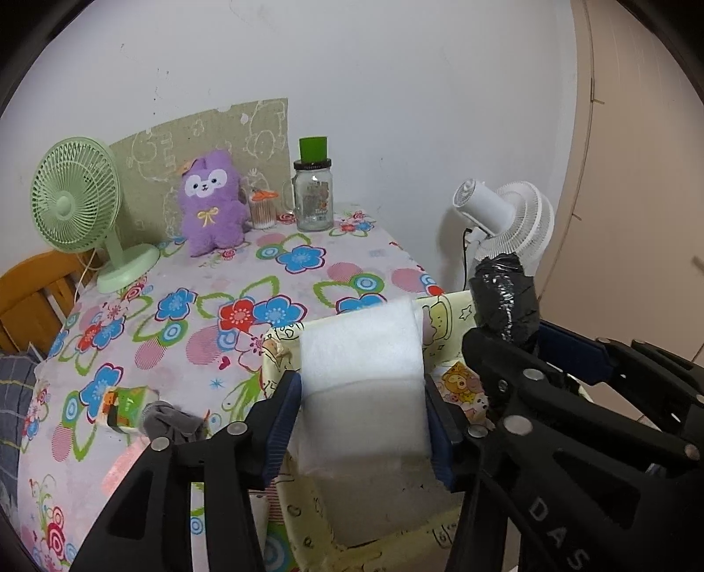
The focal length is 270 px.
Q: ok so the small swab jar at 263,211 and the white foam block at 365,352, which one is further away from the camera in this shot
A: The small swab jar.
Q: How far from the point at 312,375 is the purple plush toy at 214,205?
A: 18.0 inches.
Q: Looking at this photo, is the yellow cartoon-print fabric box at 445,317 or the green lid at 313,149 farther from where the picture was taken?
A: The green lid.
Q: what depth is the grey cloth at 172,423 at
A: 6.6 inches.
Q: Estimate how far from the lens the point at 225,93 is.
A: 15.1 inches.
